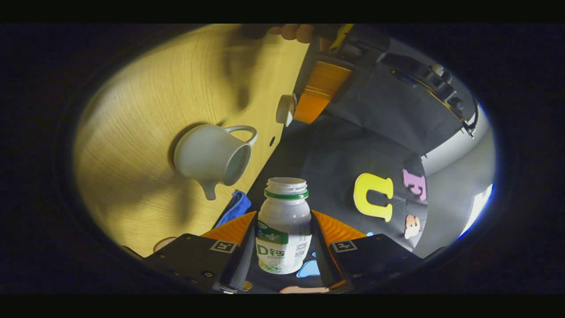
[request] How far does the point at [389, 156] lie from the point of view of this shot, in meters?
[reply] Roughly 0.733 meters
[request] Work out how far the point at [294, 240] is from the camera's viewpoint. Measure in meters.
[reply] Roughly 0.116 meters
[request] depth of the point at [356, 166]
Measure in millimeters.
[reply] Roughly 713 millimeters
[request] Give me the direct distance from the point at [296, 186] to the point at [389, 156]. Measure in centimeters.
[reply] Roughly 93.3 centimeters
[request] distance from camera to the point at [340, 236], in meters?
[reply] Roughly 0.092 meters
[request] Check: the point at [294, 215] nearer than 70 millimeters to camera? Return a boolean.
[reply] False
